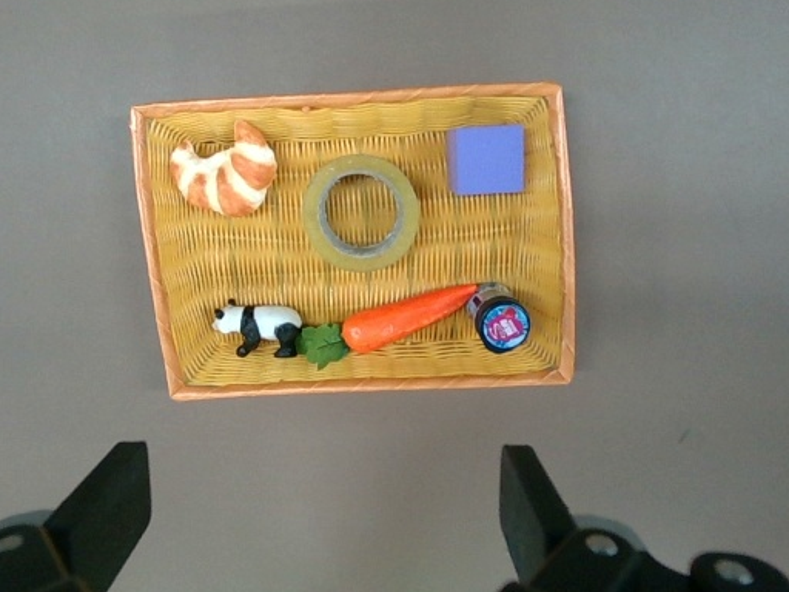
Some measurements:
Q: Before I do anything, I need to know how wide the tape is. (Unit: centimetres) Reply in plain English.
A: roughly 10.9 cm
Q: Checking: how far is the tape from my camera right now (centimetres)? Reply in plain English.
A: Estimated at 56.6 cm.
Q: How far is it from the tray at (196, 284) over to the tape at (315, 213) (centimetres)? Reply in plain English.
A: Roughly 15.2 cm in a straight line.
